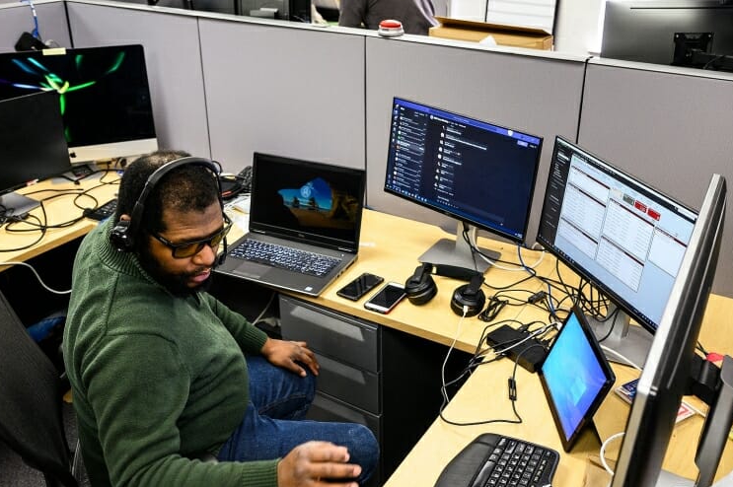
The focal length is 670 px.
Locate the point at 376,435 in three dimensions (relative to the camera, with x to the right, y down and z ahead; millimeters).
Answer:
(30, 553, 1963)

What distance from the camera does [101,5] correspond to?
2.59m

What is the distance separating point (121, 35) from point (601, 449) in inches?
89.2

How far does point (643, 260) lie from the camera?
4.48 ft

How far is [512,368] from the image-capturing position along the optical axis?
5.01 ft

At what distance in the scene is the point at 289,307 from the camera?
195 centimetres

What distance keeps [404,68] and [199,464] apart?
1314 mm

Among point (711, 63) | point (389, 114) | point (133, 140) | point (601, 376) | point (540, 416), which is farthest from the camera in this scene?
point (133, 140)

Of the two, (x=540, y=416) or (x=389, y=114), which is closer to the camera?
(x=540, y=416)

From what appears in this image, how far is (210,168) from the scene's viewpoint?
127 centimetres

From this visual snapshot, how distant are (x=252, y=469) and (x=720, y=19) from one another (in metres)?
1.74

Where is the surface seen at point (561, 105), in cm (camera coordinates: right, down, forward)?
(55, -39, 184)

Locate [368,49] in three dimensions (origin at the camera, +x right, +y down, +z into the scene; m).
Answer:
(0.01, -0.61, 2.09)

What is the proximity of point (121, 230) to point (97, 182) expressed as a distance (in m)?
1.44

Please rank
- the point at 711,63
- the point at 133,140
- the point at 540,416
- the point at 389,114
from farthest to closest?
the point at 133,140 → the point at 389,114 → the point at 711,63 → the point at 540,416

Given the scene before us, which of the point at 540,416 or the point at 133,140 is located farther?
the point at 133,140

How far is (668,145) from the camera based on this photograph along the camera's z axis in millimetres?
1724

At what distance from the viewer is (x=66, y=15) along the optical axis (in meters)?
2.71

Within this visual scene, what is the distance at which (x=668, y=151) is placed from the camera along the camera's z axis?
5.68ft

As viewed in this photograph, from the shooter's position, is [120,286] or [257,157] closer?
[120,286]

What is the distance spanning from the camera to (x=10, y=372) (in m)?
1.31

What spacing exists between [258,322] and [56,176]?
0.88 meters

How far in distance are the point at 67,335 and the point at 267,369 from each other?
56 cm
